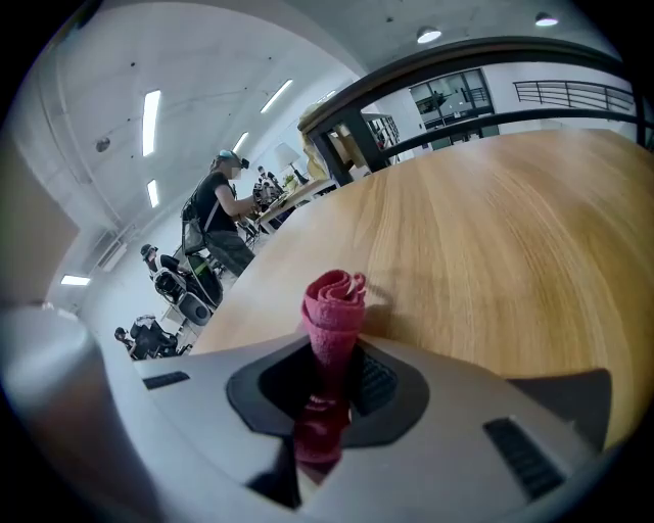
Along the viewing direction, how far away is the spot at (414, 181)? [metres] Depth: 0.250 metres.
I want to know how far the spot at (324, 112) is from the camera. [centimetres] Roughly 39.4 centimetres from the viewpoint.
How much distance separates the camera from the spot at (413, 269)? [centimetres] 13.4 centimetres or so.
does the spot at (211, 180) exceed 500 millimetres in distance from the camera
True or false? True.
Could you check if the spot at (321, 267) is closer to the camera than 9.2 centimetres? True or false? False.
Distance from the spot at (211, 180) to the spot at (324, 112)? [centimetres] 90.2 centimetres or so.
